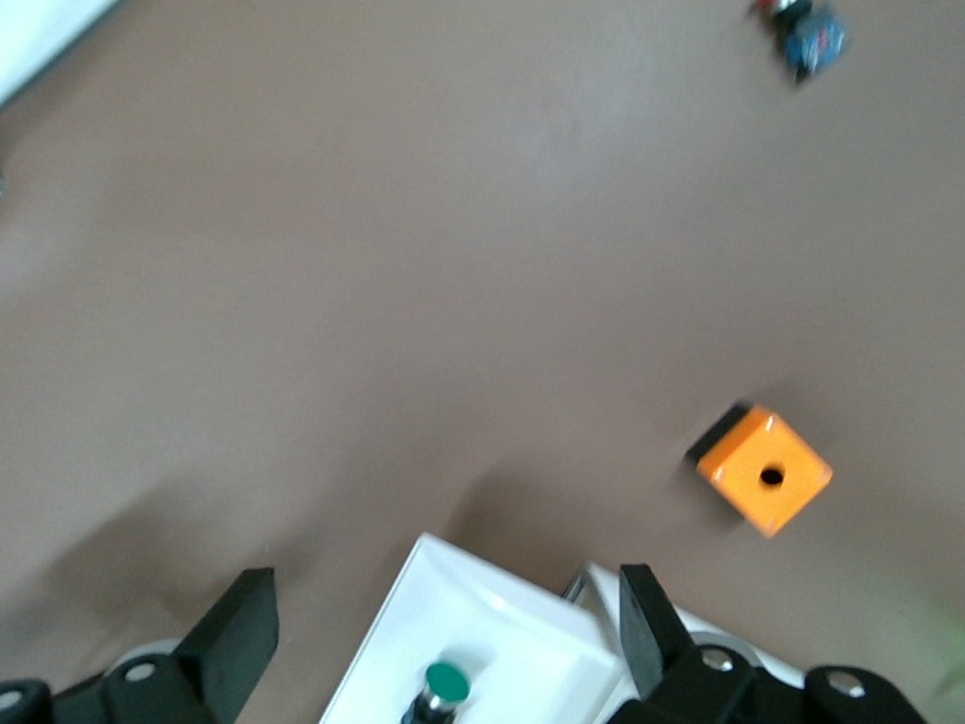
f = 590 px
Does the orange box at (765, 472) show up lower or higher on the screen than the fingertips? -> higher
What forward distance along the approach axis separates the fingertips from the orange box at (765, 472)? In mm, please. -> 322 millimeters
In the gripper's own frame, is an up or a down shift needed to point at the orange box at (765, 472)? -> down
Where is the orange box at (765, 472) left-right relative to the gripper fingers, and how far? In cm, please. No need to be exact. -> 25 centimeters right
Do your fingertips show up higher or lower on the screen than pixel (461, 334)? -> lower
